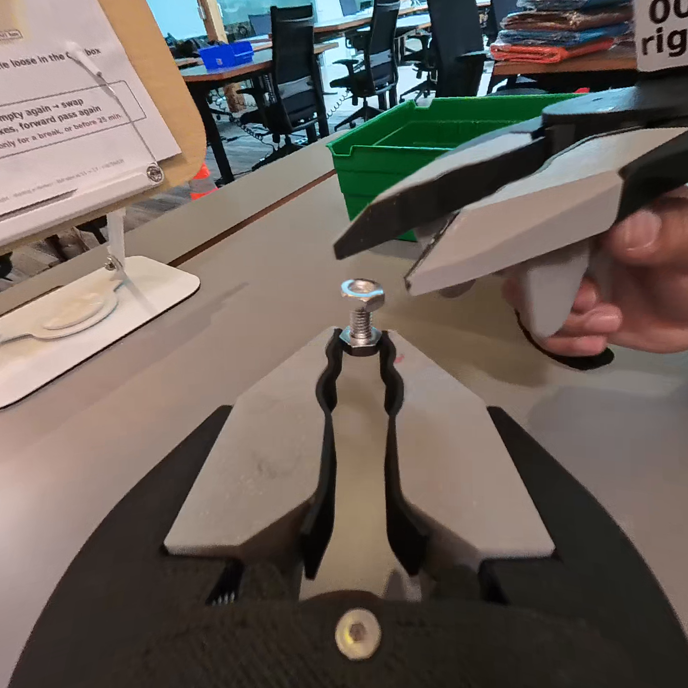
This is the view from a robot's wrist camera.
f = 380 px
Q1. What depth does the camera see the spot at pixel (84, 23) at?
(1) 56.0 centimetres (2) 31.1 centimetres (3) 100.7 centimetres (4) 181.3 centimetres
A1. 2

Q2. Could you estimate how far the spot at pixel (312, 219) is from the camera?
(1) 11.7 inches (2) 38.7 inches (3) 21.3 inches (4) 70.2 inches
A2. 3

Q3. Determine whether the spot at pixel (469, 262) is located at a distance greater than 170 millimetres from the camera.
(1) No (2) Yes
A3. 1

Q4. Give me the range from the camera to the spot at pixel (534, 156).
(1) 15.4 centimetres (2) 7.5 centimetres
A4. 1

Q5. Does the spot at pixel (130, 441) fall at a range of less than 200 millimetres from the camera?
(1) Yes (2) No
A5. 2

